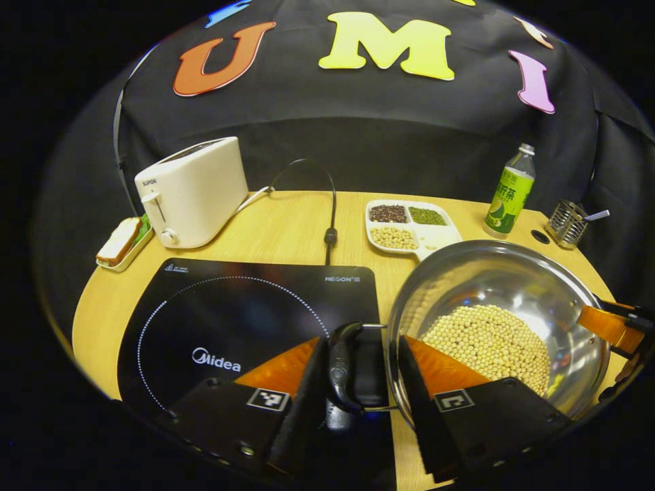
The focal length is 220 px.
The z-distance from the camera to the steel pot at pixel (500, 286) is 18.3 centimeters.
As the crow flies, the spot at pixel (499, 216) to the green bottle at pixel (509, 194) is 5.0 centimeters.
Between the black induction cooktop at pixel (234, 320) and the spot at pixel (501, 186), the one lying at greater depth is the spot at pixel (501, 186).
